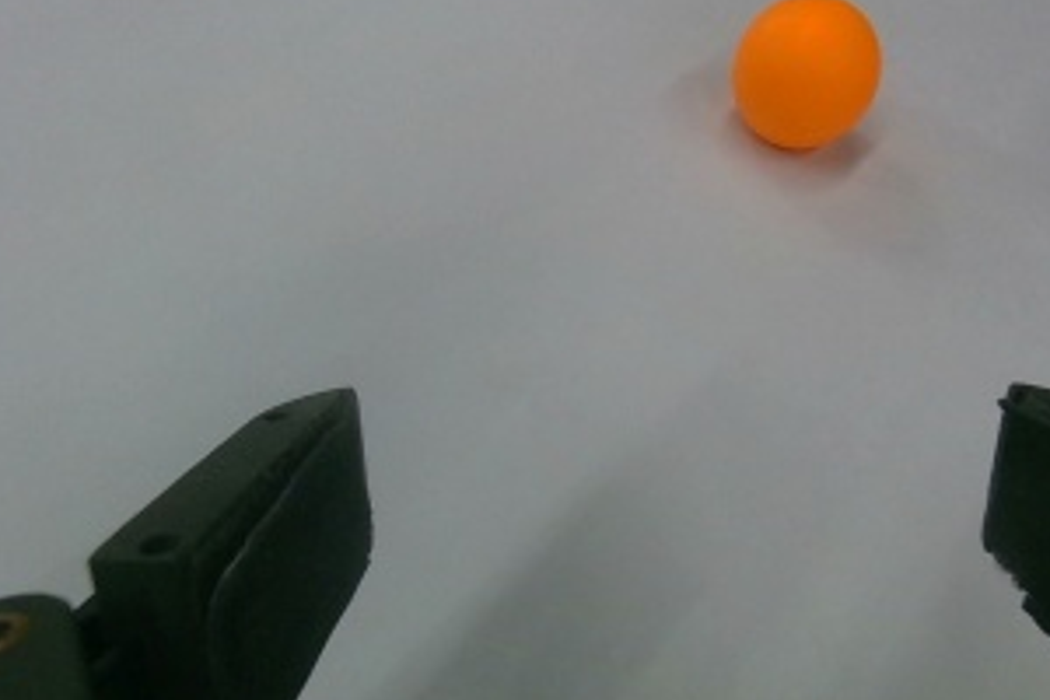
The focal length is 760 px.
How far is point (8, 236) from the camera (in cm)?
17.7
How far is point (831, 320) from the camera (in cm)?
18.6
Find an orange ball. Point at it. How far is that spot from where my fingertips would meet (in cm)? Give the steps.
Where the fingertips would meet: at (667, 428), depth ≈ 11.4 cm
Orange ball: at (806, 78), depth ≈ 19.4 cm
Forward = object depth - fingertip depth = 19.4 - 11.4 = 8.0 cm
Right of the fingertips ≈ 4.3 cm
Down from the fingertips ≈ -8.4 cm
Distance = sqrt(forward^2 + right^2 + down^2) = sqrt(8.0^2 + 4.3^2 + (-8.4)^2) = 12.4 cm
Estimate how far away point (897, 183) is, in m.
0.217
